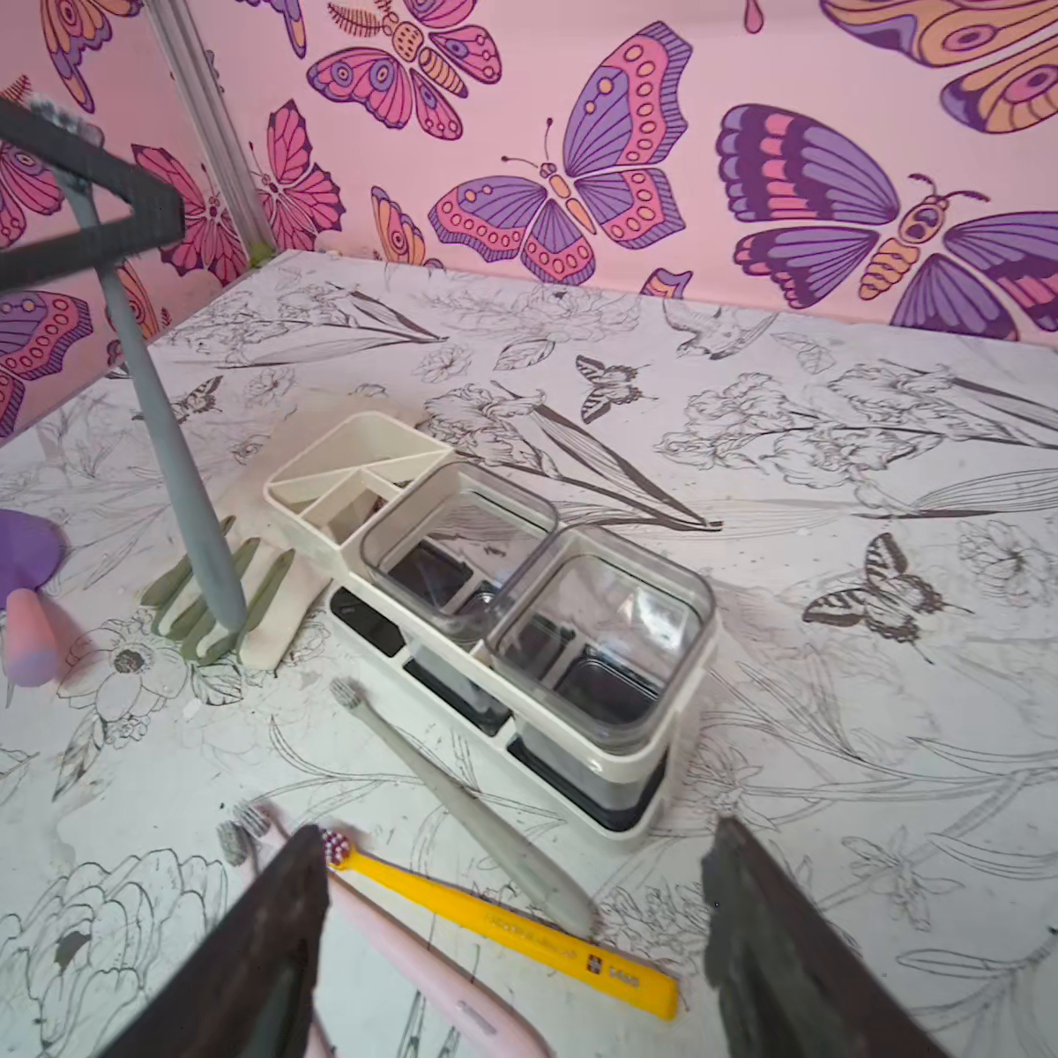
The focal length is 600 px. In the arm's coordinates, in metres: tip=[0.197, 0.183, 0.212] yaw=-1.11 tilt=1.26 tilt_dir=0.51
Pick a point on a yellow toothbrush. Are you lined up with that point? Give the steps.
Yellow toothbrush: at (615, 975)
Going straight down, the gripper lands at: (594, 1048)
Gap right in the image ≈ 0.011 m
Gap up in the image ≈ 0.020 m
Image right, in the arm's axes = (cos(yaw), sin(yaw)) = (cos(-1.11), sin(-1.11)) = (0.445, -0.896)
Image up, in the arm's axes = (-sin(yaw), cos(yaw)) = (0.896, 0.445)
Move = gap right × image right + gap up × image up = 0.011 × (0.445, -0.896) + 0.020 × (0.896, 0.445) = (0.023, -0.001) m
Goal = tip + move = (0.197, 0.183) + (0.023, -0.001) = (0.220, 0.182) m
Length of the move = √(0.023² + (-0.001)²) = 0.023 m
Lined up (within 0.02 m)? 0.023 ≥ 0.02, so no
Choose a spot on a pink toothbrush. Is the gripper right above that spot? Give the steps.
Pink toothbrush: at (457, 997)
Going straight down, the gripper lands at: (594, 1048)
Gap right in the image ≈ -0.056 m
Gap up in the image ≈ 0.015 m
Image right, in the arm's axes = (cos(yaw), sin(yaw)) = (cos(-1.11), sin(-1.11)) = (0.445, -0.896)
Image up, in the arm's axes = (-sin(yaw), cos(yaw)) = (0.896, 0.445)
Move = gap right × image right + gap up × image up = -0.056 × (0.445, -0.896) + 0.015 × (0.896, 0.445) = (-0.011, 0.057) m
Goal = tip + move = (0.197, 0.183) + (-0.011, 0.057) = (0.186, 0.240) m
Length of the move = √((-0.011)² + 0.057²) = 0.058 m
Lined up (within 0.02 m)? 0.058 ≥ 0.02, so no
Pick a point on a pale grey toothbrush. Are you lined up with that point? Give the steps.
Pale grey toothbrush: at (551, 890)
Going straight down, the gripper lands at: (594, 1048)
Gap right in the image ≈ -0.014 m
Gap up in the image ≈ 0.050 m
Image right, in the arm's axes = (cos(yaw), sin(yaw)) = (cos(-1.11), sin(-1.11)) = (0.445, -0.896)
Image up, in the arm's axes = (-sin(yaw), cos(yaw)) = (0.896, 0.445)
Move = gap right × image right + gap up × image up = -0.014 × (0.445, -0.896) + 0.050 × (0.896, 0.445) = (0.039, 0.035) m
Goal = tip + move = (0.197, 0.183) + (0.039, 0.035) = (0.236, 0.218) m
Length of the move = √(0.039² + 0.035²) = 0.052 m
Lined up (within 0.02 m)? 0.052 ≥ 0.02, so no
